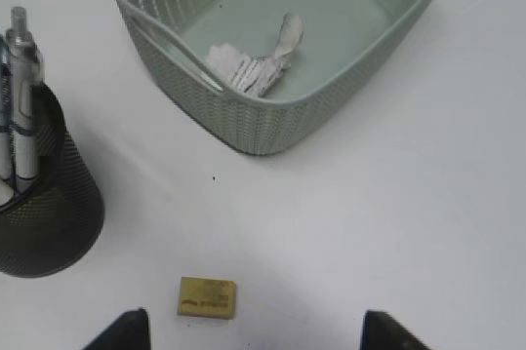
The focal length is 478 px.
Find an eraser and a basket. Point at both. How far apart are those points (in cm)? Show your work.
Eraser: pixel (207, 297), depth ≈ 28.4 cm
Basket: pixel (263, 117), depth ≈ 25.5 cm
Offset across the image ≈ 10.6 cm
Depth offset = 28.4 - 25.5 = 2.9 cm
Straight-line distance = sqrt(offset across the image^2 + depth offset^2) = sqrt(10.6^2 + 2.9^2) = 11.0 cm
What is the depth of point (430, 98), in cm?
35.9
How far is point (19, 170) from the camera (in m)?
0.25
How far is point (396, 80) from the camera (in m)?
0.36
